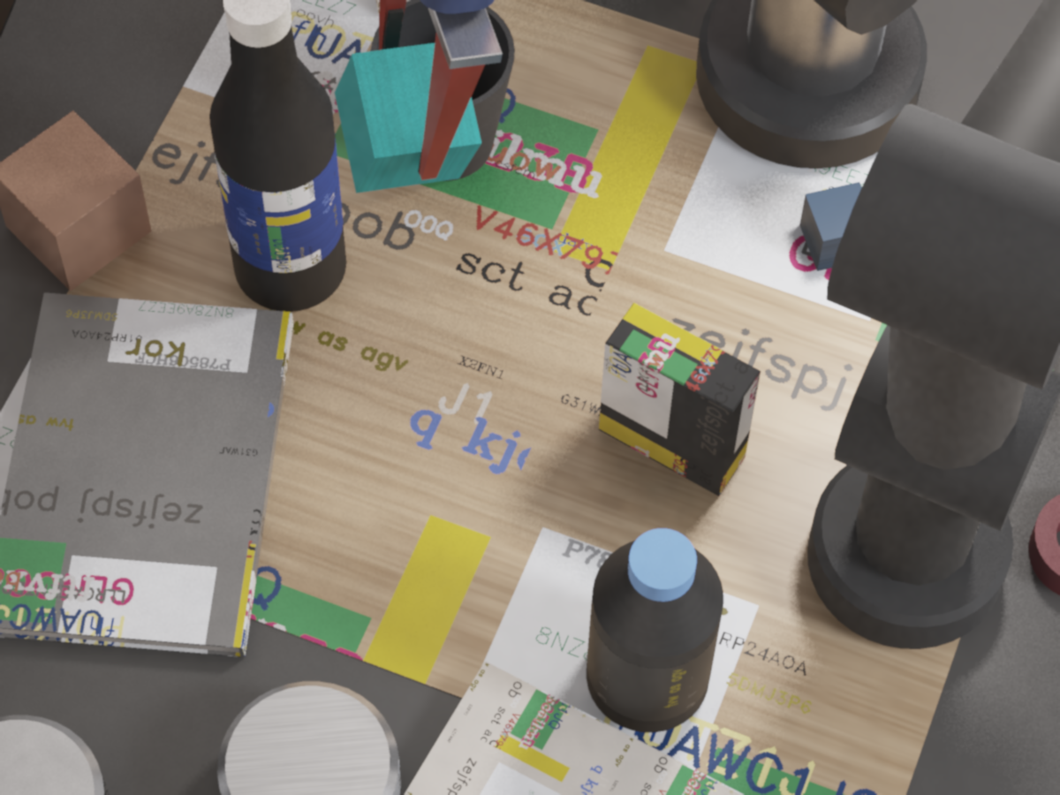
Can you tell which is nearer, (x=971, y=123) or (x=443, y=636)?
(x=971, y=123)

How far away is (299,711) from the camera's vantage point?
126.0 centimetres

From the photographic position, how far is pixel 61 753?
4.098ft

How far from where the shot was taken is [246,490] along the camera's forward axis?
4.398ft

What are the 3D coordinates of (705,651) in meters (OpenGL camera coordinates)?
(0.081, -0.117, -1.231)

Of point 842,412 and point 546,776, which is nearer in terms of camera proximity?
point 546,776

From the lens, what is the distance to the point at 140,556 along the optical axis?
4.339ft

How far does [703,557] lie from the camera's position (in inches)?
48.52

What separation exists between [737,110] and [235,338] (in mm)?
295

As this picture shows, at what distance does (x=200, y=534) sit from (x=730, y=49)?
0.393 metres

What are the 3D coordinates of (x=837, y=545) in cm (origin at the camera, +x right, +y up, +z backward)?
(15.0, -7.2, -130.5)

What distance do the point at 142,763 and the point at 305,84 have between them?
0.335 metres

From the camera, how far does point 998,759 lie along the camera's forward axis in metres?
1.290

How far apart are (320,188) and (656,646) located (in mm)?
291

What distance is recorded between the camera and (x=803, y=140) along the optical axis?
142.4 cm

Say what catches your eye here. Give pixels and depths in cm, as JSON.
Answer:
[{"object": "block", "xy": [72, 200], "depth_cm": 137.1}]

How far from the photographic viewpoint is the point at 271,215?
132.2cm

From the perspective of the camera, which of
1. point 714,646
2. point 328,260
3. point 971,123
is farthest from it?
point 328,260
